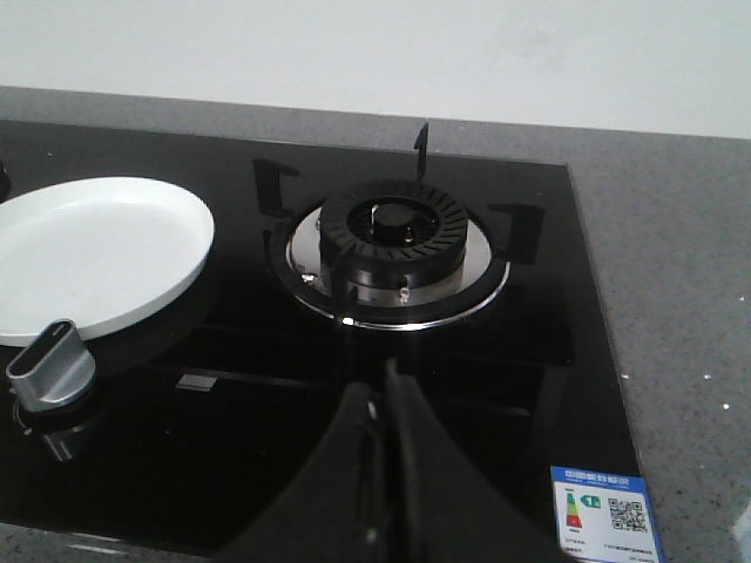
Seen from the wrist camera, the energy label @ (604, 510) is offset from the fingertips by 4.3in to the right.
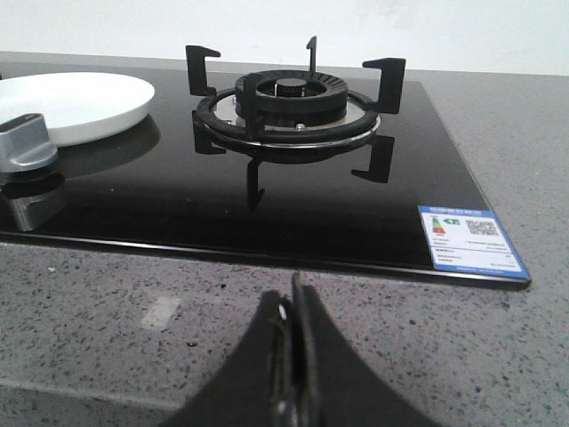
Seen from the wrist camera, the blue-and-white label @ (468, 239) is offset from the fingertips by 4.0in to the right.
